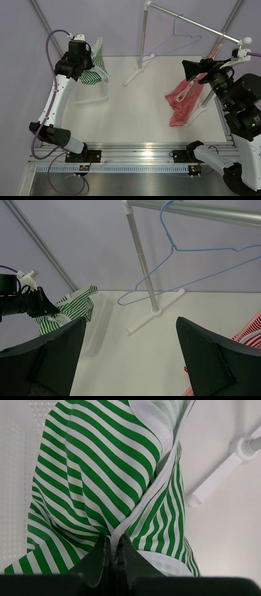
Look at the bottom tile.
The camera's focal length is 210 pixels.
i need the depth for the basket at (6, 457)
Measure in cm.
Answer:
Approx. 36.2 cm.
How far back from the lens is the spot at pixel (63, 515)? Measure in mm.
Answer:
Approx. 153 mm.
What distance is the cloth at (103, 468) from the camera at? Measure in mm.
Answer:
Approx. 139 mm.
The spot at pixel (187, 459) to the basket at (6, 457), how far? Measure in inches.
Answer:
Approx. 14.5 in.
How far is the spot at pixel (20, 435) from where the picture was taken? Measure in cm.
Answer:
Approx. 40.7 cm.
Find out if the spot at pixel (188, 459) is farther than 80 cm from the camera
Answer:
No.
